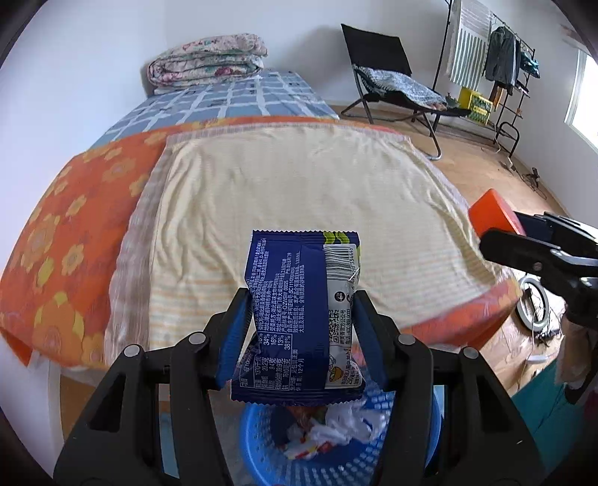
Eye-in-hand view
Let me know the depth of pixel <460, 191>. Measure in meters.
It's roughly 1.043 m from the lens.
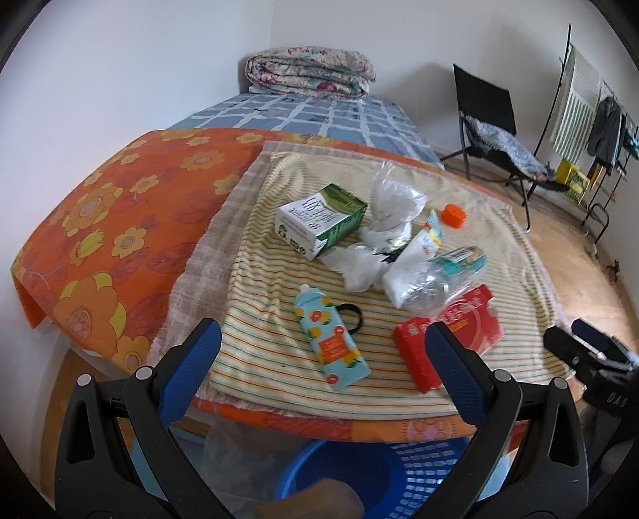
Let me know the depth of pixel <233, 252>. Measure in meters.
It's roughly 0.287 m from the lens.
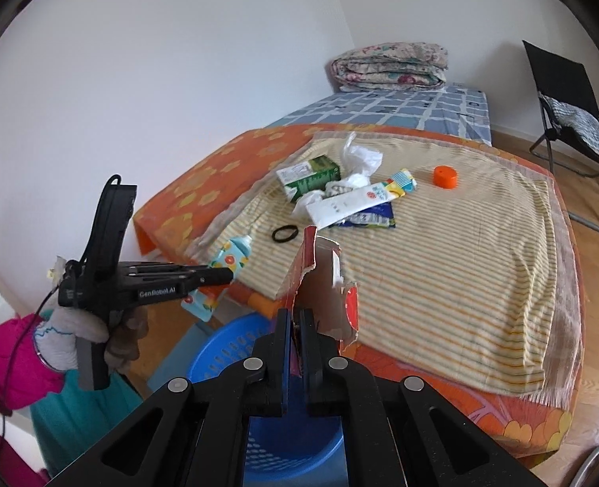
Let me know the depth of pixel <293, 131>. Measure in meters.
It's roughly 0.815 m from the lens.
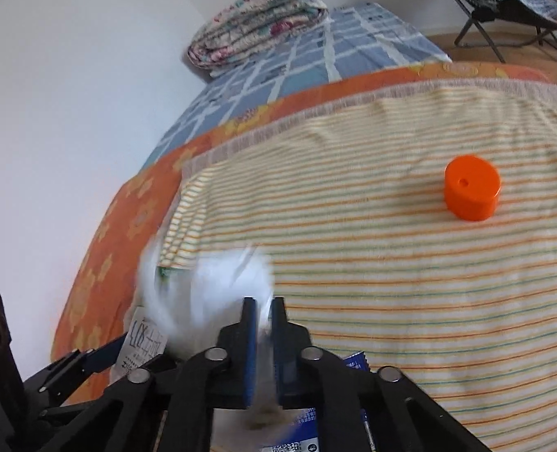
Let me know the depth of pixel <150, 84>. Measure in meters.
It's roughly 0.890 m from the lens.
